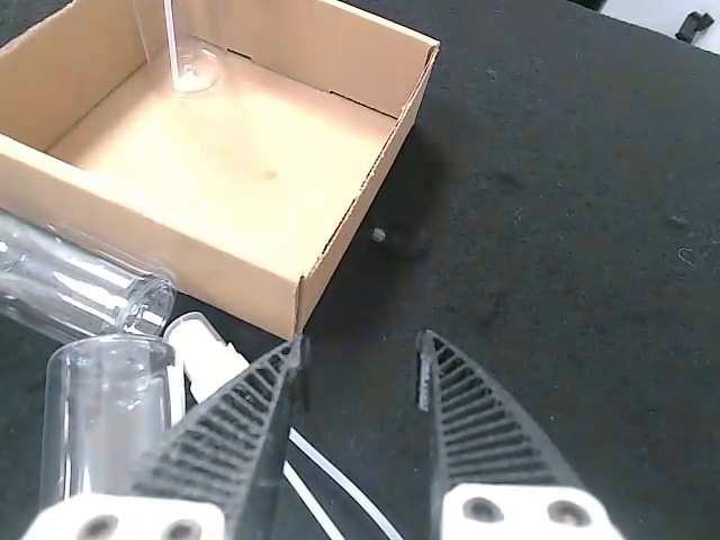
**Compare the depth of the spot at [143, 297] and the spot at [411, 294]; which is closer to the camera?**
the spot at [143, 297]

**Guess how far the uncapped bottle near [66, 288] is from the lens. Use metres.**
about 0.210 m

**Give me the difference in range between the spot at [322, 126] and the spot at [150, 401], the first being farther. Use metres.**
about 0.110 m

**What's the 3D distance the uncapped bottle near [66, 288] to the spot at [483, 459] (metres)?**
about 0.189 m

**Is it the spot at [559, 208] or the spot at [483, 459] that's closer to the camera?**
the spot at [483, 459]

